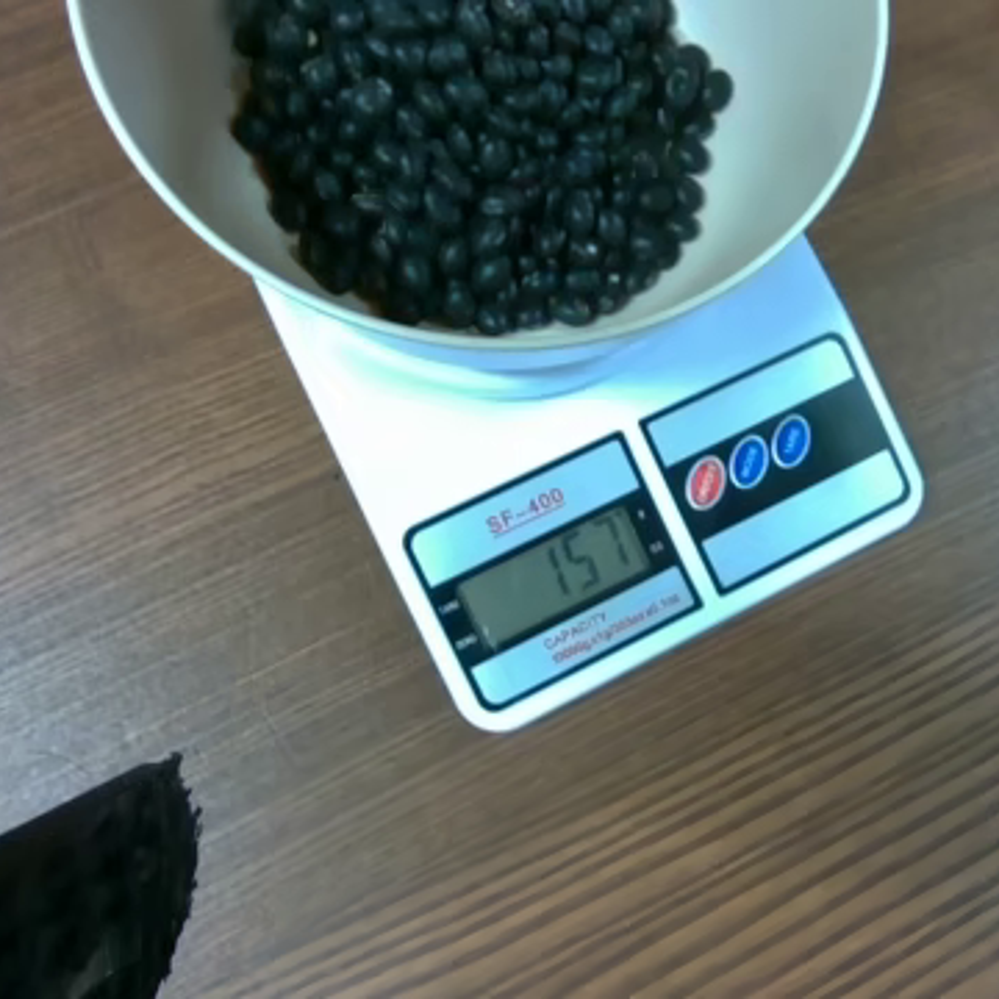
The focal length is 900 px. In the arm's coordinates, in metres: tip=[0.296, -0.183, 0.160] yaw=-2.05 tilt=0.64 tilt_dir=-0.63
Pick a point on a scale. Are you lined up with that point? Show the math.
Scale: pixel (595, 514)
Going straight down, the gripper lands at: (562, 717)
Gap right in the picture ≈ 0.008 m
Gap up in the picture ≈ 0.057 m
Picture right, in the arm's axes = (cos(yaw), sin(yaw)) = (cos(-2.05), sin(-2.05)) = (-0.461, -0.887)
Picture up, in the arm's axes = (-sin(yaw), cos(yaw)) = (0.887, -0.461)
Move = gap right · picture right + gap up · picture up = 0.008 · (-0.461, -0.887) + 0.057 · (0.887, -0.461) = (0.047, -0.033) m
New position = tip + move = (0.296, -0.183) + (0.047, -0.033) = (0.343, -0.216) m
Distance to move = √(0.047² + (-0.033)²) = 0.057 m
Lined up (within 0.02 m)? 0.057 ≥ 0.02, so no
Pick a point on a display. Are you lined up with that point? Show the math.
Display: pixel (570, 570)
Going straight down, the gripper lands at: (562, 717)
Gap right in the picture ≈ 0.000 m
Gap up in the picture ≈ 0.041 m
Picture right, in the arm's axes = (cos(yaw), sin(yaw)) = (cos(-2.05), sin(-2.05)) = (-0.461, -0.887)
Picture up, in the arm's axes = (-sin(yaw), cos(yaw)) = (0.887, -0.461)
Move = gap right · picture right + gap up · picture up = 0.000 · (-0.461, -0.887) + 0.041 · (0.887, -0.461) = (0.036, -0.019) m
New position = tip + move = (0.296, -0.183) + (0.036, -0.019) = (0.332, -0.202) m
Distance to move = √(0.036² + (-0.019)²) = 0.041 m
Lined up (within 0.02 m)? 0.041 ≥ 0.02, so no
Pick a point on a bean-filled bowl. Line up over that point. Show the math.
Bean-filled bowl: pixel (498, 176)
Going straight down, the gripper lands at: (562, 717)
Gap right in the picture ≈ -0.022 m
Gap up in the picture ≈ 0.140 m
Picture right, in the arm's axes = (cos(yaw), sin(yaw)) = (cos(-2.05), sin(-2.05)) = (-0.461, -0.887)
Picture up, in the arm's axes = (-sin(yaw), cos(yaw)) = (0.887, -0.461)
Move = gap right · picture right + gap up · picture up = -0.022 · (-0.461, -0.887) + 0.140 · (0.887, -0.461) = (0.134, -0.045) m
New position = tip + move = (0.296, -0.183) + (0.134, -0.045) = (0.430, -0.228) m
Distance to move = √(0.134² + (-0.045)²) = 0.141 m
Lined up before the move (within 0.02 m)? 0.141 ≥ 0.02, so no
